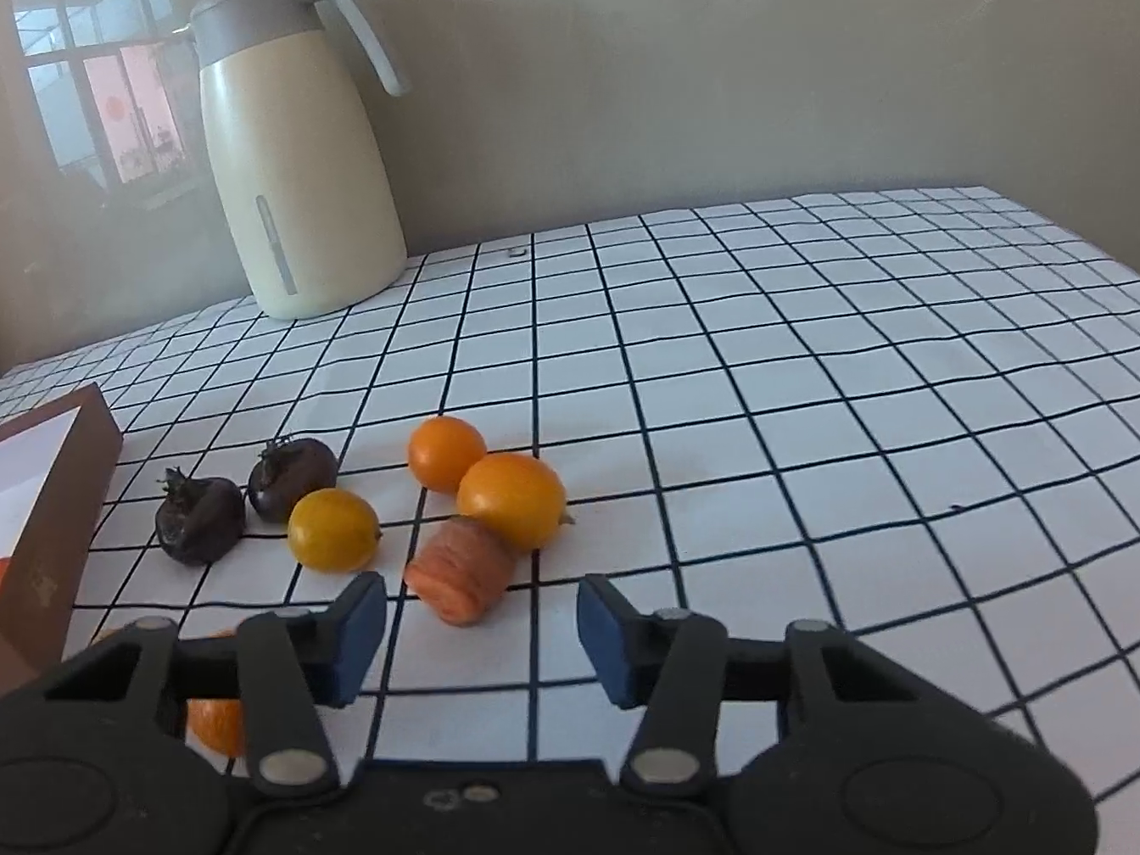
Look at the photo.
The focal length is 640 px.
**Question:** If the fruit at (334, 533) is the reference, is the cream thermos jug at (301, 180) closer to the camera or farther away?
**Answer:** farther

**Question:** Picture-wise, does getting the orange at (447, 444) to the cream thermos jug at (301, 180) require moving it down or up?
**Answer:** up

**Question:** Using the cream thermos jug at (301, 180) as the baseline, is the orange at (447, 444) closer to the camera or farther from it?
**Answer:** closer

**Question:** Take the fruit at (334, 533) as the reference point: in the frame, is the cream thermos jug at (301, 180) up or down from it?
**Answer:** up

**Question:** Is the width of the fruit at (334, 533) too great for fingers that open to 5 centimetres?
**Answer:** nope

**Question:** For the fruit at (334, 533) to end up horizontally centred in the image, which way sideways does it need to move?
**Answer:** right

